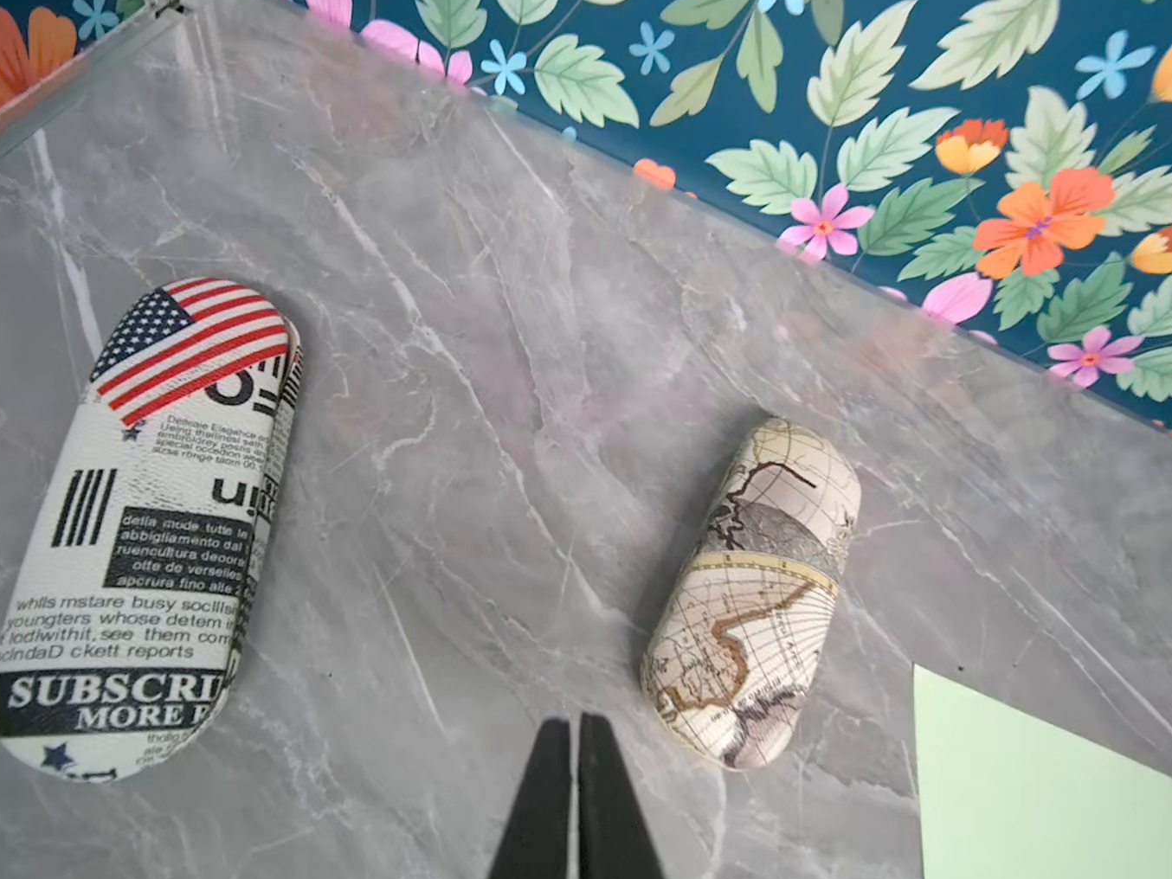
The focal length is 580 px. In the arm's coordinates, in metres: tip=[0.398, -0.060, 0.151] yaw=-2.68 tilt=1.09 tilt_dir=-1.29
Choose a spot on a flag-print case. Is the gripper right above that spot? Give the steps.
Flag-print case: pixel (146, 524)
Where the gripper would land: (456, 793)
Offset right in the picture ≈ -0.111 m
Offset up in the picture ≈ 0.066 m
Picture right, in the arm's axes = (cos(yaw), sin(yaw)) = (cos(-2.68), sin(-2.68)) = (-0.895, -0.445)
Picture up, in the arm's axes = (-sin(yaw), cos(yaw)) = (0.445, -0.895)
Move = offset right × picture right + offset up × picture up = -0.111 × (-0.895, -0.445) + 0.066 × (0.445, -0.895) = (0.129, -0.010) m
Target = tip + move = (0.398, -0.060) + (0.129, -0.010) = (0.527, -0.070) m
Distance to move = √(0.129² + (-0.010)²) = 0.129 m
Lined up (within 0.02 m)? 0.129 ≥ 0.02, so no
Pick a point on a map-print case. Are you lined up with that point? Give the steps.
Map-print case: pixel (756, 597)
Where the gripper would land: (456, 793)
Offset right in the picture ≈ 0.107 m
Offset up in the picture ≈ 0.063 m
Picture right, in the arm's axes = (cos(yaw), sin(yaw)) = (cos(-2.68), sin(-2.68)) = (-0.895, -0.445)
Picture up, in the arm's axes = (-sin(yaw), cos(yaw)) = (0.445, -0.895)
Move = offset right × picture right + offset up × picture up = 0.107 × (-0.895, -0.445) + 0.063 × (0.445, -0.895) = (-0.068, -0.104) m
Target = tip + move = (0.398, -0.060) + (-0.068, -0.104) = (0.330, -0.164) m
Distance to move = √((-0.068)² + (-0.104)²) = 0.124 m
Lined up (within 0.02 m)? 0.124 ≥ 0.02, so no
